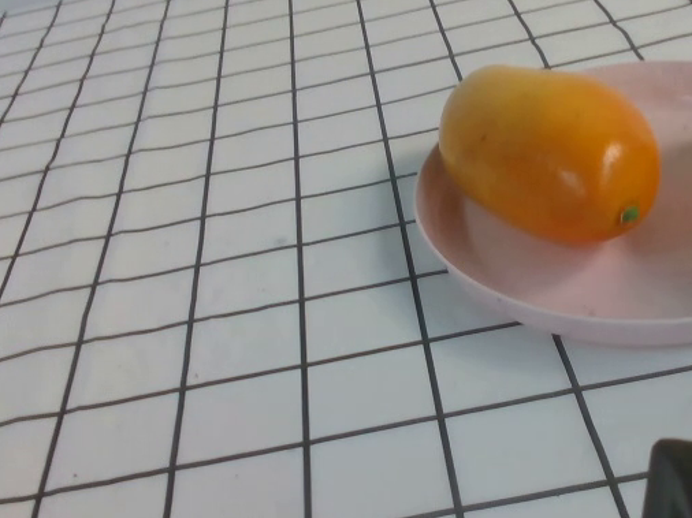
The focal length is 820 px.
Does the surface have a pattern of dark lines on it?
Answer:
Yes, a dark grid on white.
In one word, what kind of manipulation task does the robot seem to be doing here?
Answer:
Pick-and-place
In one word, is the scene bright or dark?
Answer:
Bright
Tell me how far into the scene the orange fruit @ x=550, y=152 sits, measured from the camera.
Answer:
It's about 29.7 centimetres away.
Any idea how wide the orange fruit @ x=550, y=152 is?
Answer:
6.2 centimetres, roughly.
